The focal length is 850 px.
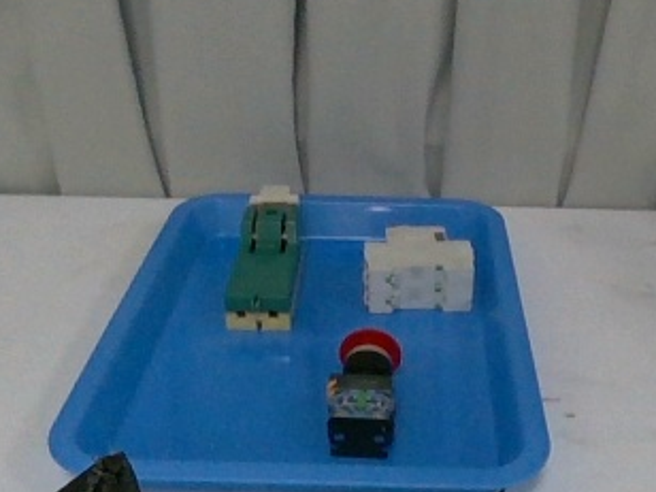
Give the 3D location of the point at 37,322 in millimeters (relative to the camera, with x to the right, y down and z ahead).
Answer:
(-203, 54, 609)

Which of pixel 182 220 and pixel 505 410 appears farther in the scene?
pixel 182 220

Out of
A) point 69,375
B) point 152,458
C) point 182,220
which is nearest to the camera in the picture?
point 152,458

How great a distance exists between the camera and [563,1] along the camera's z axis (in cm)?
64.5

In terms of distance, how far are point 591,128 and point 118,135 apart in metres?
0.401

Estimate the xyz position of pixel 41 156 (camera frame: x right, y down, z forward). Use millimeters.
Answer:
(-249, -77, 768)

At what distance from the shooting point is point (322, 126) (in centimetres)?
72.2

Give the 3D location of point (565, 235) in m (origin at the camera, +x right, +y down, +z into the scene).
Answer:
(0.201, -0.009, 0.708)

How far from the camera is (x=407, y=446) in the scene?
483 mm

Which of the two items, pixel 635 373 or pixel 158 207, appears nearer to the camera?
pixel 635 373

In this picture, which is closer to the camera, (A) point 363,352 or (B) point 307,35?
(A) point 363,352

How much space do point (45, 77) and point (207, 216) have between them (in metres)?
0.178

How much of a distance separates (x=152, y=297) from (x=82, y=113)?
0.229 metres

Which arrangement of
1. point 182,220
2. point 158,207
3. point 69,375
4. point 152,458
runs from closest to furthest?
1. point 152,458
2. point 69,375
3. point 182,220
4. point 158,207

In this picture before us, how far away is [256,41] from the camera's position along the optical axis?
2.256ft

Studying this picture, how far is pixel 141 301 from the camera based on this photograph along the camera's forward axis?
1.878 feet

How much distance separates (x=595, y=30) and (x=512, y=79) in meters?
0.075

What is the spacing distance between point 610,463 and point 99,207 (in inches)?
19.39

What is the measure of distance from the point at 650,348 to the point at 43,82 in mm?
522

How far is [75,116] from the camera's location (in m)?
0.739

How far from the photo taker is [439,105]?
0.715m

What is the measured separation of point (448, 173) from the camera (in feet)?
2.406

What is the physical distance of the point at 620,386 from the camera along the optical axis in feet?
1.732
